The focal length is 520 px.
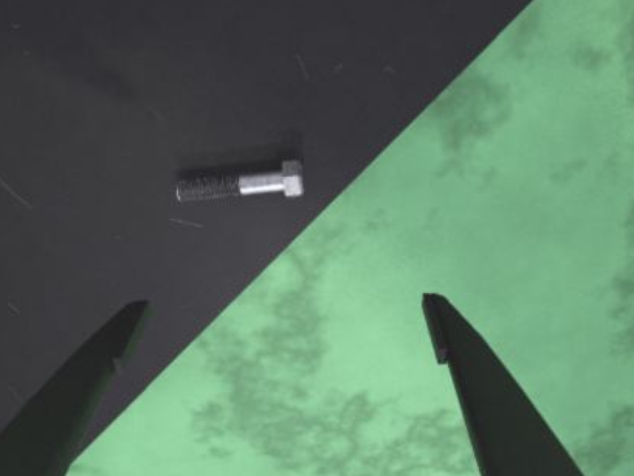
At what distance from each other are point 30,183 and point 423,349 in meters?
0.180

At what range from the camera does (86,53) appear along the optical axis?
0.577ft

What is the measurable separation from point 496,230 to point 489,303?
3.8 centimetres

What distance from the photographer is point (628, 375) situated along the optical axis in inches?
10.17

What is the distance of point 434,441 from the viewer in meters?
0.277

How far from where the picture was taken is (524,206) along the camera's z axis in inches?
8.28

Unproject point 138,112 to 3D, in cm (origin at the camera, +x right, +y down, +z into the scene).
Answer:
(-6.3, -4.5, 18.6)

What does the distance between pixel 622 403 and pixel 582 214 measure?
0.398 ft

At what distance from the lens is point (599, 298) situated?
23.4 cm

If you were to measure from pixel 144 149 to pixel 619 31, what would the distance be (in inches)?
6.91

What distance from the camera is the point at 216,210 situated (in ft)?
0.674

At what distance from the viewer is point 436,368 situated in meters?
0.252

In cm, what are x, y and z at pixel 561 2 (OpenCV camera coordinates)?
(8.4, -8.1, 17.2)

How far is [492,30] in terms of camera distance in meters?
0.174
